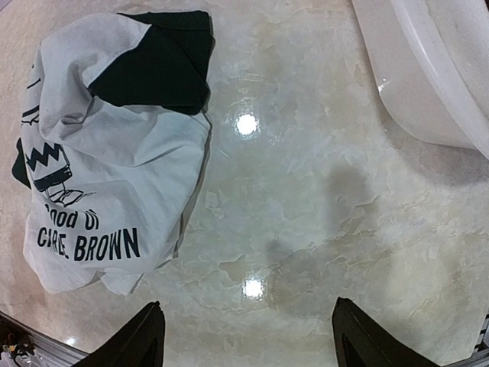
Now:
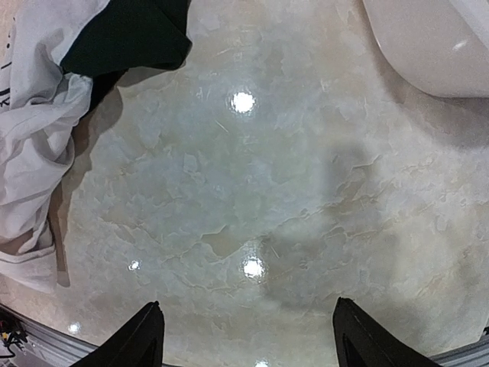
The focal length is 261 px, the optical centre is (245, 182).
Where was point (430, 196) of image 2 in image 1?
[422, 229]
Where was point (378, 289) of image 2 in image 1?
[375, 310]
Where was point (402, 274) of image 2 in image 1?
[396, 297]
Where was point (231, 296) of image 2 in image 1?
[244, 316]
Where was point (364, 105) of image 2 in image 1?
[366, 152]
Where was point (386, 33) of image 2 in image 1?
[389, 89]
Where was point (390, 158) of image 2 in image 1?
[387, 197]
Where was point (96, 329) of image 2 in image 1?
hidden
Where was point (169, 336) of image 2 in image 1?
[182, 353]
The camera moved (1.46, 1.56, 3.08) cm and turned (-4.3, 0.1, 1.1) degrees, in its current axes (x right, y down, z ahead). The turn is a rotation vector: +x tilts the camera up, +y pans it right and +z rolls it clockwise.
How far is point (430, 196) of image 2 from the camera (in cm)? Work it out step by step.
Same point in image 1: (422, 229)
Lens distortion: too large to triangulate
Depth ≈ 19.9 cm
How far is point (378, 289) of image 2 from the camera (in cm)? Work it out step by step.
Same point in image 1: (375, 310)
Lens distortion: too large to triangulate
Depth ≈ 22.3 cm
